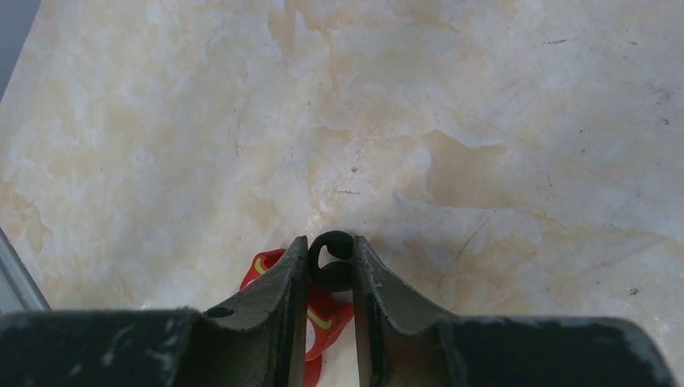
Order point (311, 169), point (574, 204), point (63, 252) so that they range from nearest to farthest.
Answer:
point (574, 204), point (311, 169), point (63, 252)

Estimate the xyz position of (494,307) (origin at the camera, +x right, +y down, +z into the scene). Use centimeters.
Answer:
(5.8, 4.3, 13.3)

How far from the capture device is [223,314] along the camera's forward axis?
7.1 centimetres

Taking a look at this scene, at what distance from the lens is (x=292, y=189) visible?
0.170 m

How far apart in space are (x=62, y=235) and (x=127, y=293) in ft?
0.258

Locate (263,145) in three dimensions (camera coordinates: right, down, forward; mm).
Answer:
(-40, -26, 177)

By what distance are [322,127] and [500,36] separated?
83mm

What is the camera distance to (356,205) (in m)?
0.157

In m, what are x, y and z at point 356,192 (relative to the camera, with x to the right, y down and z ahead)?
(0.006, -0.002, 0.157)

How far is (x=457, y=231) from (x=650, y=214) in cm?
6.2

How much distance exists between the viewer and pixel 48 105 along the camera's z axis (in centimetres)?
25.5

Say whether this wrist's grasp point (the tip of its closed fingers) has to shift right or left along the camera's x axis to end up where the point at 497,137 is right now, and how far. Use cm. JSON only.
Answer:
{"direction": "right", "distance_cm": 6.4}

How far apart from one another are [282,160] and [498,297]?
0.113 meters

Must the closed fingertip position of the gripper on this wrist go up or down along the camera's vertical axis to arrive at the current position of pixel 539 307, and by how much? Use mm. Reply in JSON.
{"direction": "down", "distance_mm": 21}

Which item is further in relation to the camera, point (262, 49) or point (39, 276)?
point (39, 276)

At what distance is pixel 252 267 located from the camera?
0.160 metres

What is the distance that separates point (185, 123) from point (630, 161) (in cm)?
20.8

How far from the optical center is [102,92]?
23.1 centimetres

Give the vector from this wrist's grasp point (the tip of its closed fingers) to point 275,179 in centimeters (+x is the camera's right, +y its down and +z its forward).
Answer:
(-2.9, -2.9, 2.5)

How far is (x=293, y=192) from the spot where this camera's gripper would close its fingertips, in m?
0.036

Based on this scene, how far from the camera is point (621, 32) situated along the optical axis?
0.391 ft

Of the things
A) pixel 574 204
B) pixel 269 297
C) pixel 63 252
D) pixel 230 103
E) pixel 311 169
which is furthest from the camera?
pixel 63 252

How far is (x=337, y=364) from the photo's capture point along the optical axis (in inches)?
6.24

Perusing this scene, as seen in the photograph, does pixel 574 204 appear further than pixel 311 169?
No

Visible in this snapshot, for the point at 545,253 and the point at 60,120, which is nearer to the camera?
the point at 545,253

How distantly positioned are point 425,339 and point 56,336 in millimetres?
35

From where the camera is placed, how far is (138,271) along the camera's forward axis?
0.698 ft
